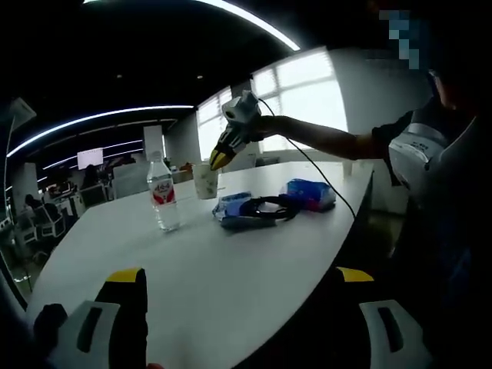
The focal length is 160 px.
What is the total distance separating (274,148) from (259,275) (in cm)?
299.8

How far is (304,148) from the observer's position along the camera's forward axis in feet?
8.19

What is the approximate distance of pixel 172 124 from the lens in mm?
5863

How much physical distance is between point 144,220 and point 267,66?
3424 millimetres

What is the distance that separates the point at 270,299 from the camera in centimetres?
13.9

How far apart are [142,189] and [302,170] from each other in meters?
1.34

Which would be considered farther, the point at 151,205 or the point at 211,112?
the point at 211,112

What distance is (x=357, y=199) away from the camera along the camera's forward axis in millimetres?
375

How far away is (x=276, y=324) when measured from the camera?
106 mm

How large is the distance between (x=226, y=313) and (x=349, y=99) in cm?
262.5

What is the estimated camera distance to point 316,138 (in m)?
0.40

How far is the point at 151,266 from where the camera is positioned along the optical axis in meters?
0.20

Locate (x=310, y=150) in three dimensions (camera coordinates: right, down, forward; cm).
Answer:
(106.2, -68.8, 241.5)

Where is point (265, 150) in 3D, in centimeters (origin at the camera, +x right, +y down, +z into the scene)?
(40.5, -84.5, 313.8)

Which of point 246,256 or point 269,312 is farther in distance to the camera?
point 246,256

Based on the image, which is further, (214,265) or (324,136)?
(324,136)

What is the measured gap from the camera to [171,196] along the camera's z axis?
323 millimetres
